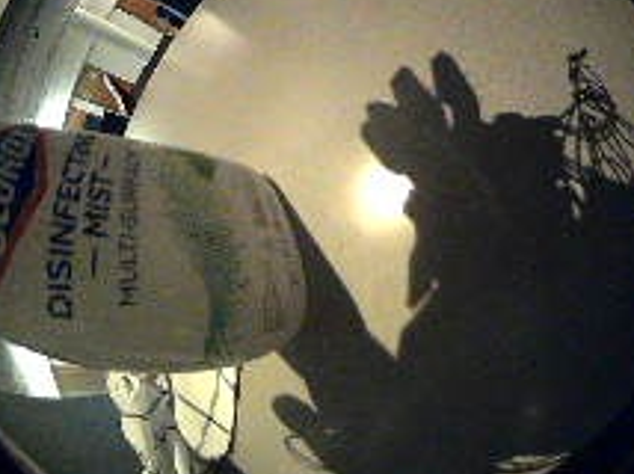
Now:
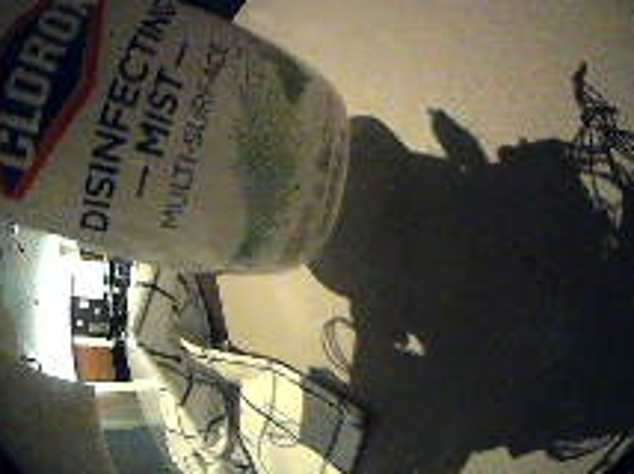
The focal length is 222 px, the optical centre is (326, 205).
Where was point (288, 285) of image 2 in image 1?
hidden
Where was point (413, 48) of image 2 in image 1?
[326, 10]
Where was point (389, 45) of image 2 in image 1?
[311, 9]
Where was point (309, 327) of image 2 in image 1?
hidden
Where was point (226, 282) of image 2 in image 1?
hidden
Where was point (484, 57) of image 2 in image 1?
[375, 11]
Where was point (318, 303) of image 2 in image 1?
hidden
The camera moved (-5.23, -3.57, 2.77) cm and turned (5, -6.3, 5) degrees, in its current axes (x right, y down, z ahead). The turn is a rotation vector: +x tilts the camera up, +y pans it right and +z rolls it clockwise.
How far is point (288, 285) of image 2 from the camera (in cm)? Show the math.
Same point in image 1: hidden, so can't triangulate
Depth by eye ~ 14.2 cm
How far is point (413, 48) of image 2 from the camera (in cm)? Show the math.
Same point in image 1: (326, 10)
Lens distortion: too large to triangulate
Depth by eye ~ 11.8 cm
